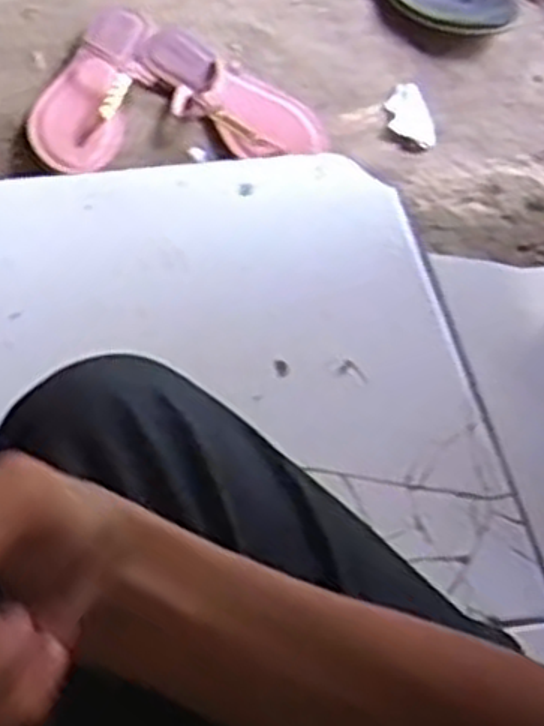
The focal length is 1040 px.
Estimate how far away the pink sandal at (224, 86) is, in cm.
101.2
